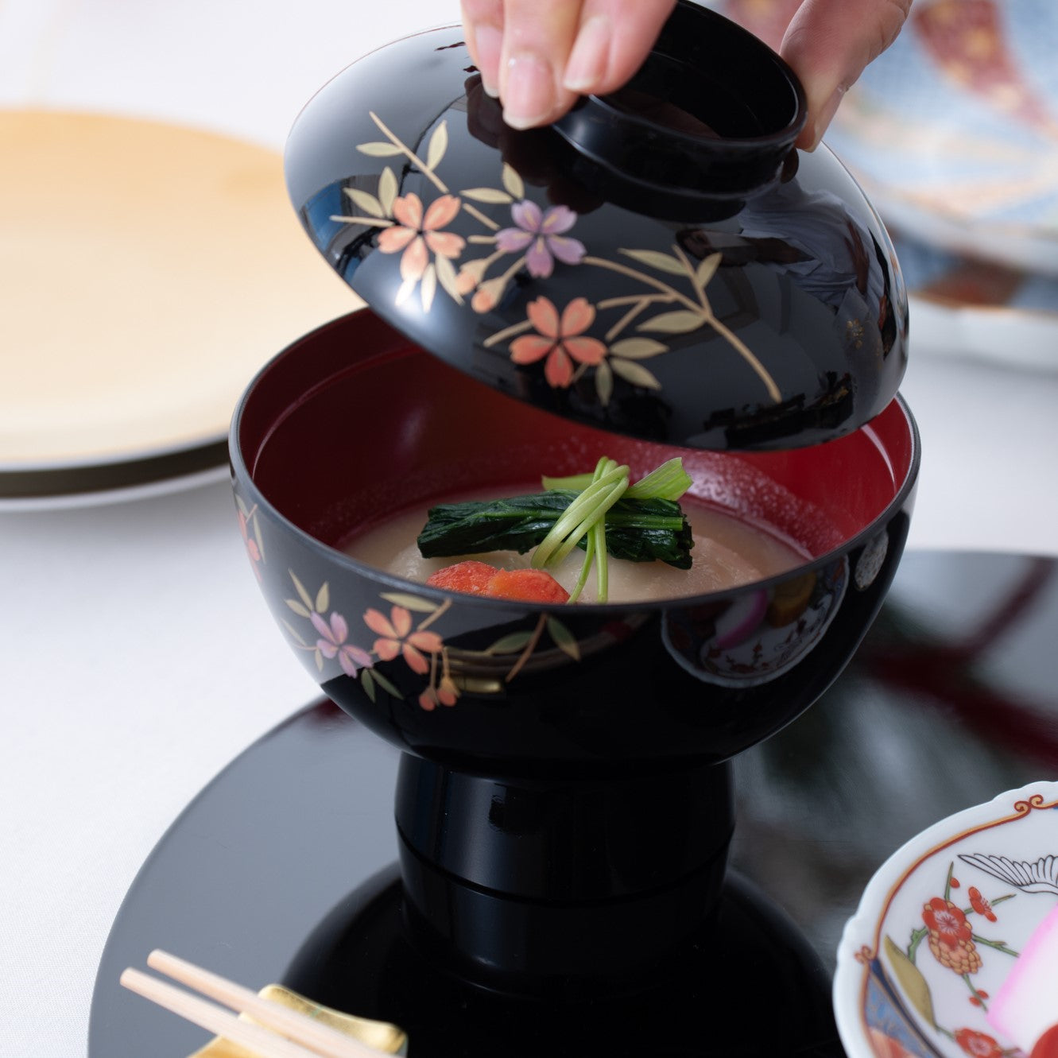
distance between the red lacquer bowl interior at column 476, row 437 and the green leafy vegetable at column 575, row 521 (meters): 0.045
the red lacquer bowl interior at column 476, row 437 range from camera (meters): 0.382
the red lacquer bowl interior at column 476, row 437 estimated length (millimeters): 118
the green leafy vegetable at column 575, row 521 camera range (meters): 0.343
